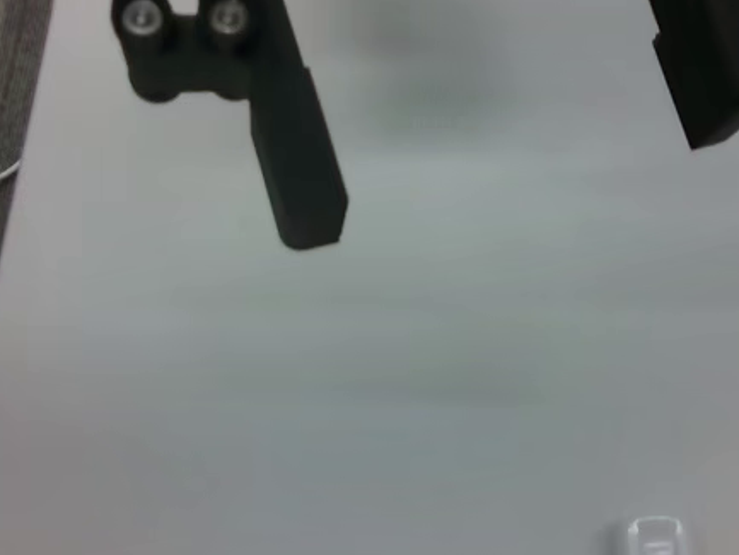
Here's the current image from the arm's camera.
(1) Which has the larger distance to the camera, point <647, 426> or point <96, 239>?
Solution: point <96, 239>
(2) So how far away from us is point <9, 323> in this picture?
Solution: roughly 23.2 cm
(3) Where along the depth axis is point <565, 149>, counting from the camera?
Solution: roughly 22.8 cm
(4) the camera and point <369, 185> more than 9 cm apart? Write 1 for yes and 0 for no.
Solution: 1
(5) Compute the norm of the vector from point <647, 426> to point <565, 149>.
Solution: roughly 6.5 cm
(6) What's the camera depth reading for point <389, 482>?
Solution: roughly 20.5 cm
(7) Depth to point <536, 243>, please.
Solution: roughly 22.0 cm
(8) How much is the distance from point <536, 243> to point <389, 482>?
Solution: roughly 6.0 cm
